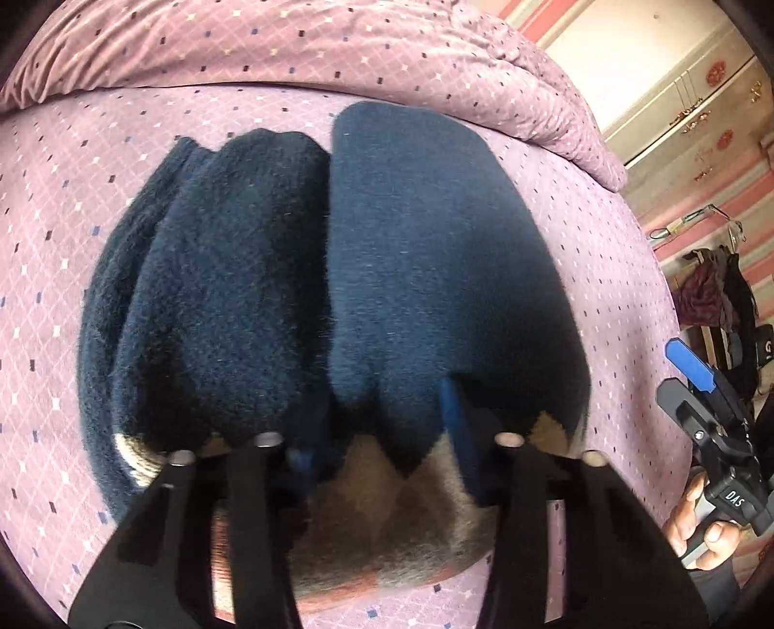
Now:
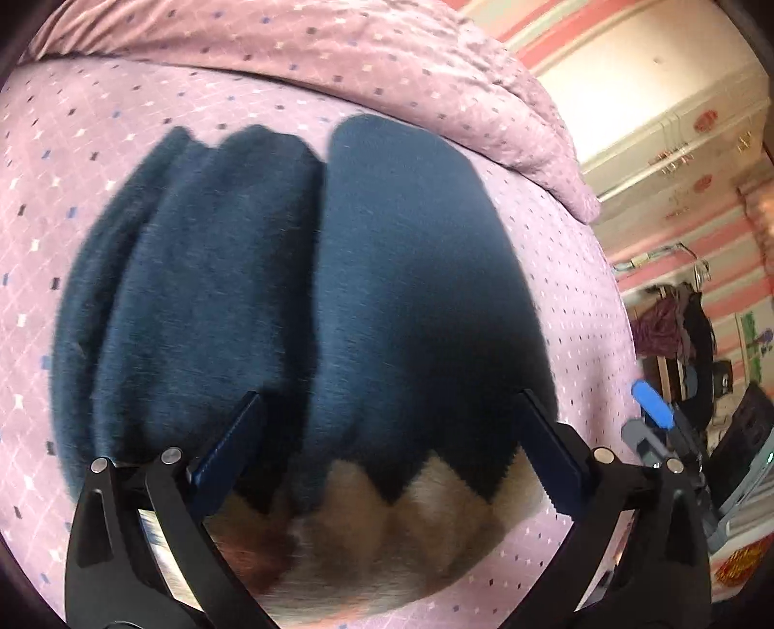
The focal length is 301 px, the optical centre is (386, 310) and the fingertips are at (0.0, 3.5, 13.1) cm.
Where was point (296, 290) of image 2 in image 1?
[306, 269]
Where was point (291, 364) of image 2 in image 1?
[301, 338]
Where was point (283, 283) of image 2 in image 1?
[292, 263]
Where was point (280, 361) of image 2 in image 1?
[292, 336]
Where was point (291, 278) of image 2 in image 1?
[300, 258]
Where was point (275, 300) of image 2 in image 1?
[285, 279]
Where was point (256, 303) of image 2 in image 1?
[266, 282]
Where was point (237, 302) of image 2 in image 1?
[247, 281]
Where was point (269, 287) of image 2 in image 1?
[279, 266]
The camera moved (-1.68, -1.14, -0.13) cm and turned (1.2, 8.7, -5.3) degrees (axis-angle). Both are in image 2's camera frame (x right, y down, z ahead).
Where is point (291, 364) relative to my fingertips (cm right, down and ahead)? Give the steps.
In image 1: (301, 338)
Lens distortion: small
With the camera's turn undone = (301, 338) rotated by (-1.2, -8.7, 5.3) degrees = (246, 336)
Disparity in x = 246 - 291 = -45 px
Pixels from centre = 246 - 386 = -140 px
Depth = (focal length * move right - pixels from centre * move ahead) / disparity = (301 * (-1.68) - (-140) * (-0.13)) / (-45) = (-505.68 - 18.2) / (-45) = -523.88 / (-45) = 11.6 cm
Right of the camera ≈ -3.8 cm
Down from the camera ≈ 2.2 cm
From the fingertips = (right, down, depth) - fingertips = (-3.8, 2.2, 11.6) - (0.0, 3.5, 13.1) = (-3.8, -1.3, -1.5) cm
Between the fingers? maybe
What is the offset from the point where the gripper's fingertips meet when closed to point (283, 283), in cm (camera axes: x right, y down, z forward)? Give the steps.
In image 1: (292, 263)
Lens distortion: small
With the camera's turn undone = (292, 263) rotated by (-1.2, -8.7, 5.3) degrees = (244, 256)
Disparity in x = 244 - 283 = -39 px
Pixels from centre = 244 - 386 = -142 px
Depth = (focal length * move right - pixels from centre * move ahead) / disparity = (301 * (-1.68) - (-142) * (-0.13)) / (-39) = (-505.68 - 18.46) / (-39) = -524.14 / (-39) = 13.4 cm
Right of the camera ≈ -4.8 cm
Down from the camera ≈ -1.3 cm
From the fingertips = (right, down, depth) - fingertips = (-4.8, -1.3, 13.4) - (0.0, 3.5, 13.1) = (-4.8, -4.8, 0.3) cm
Between the fingers? no
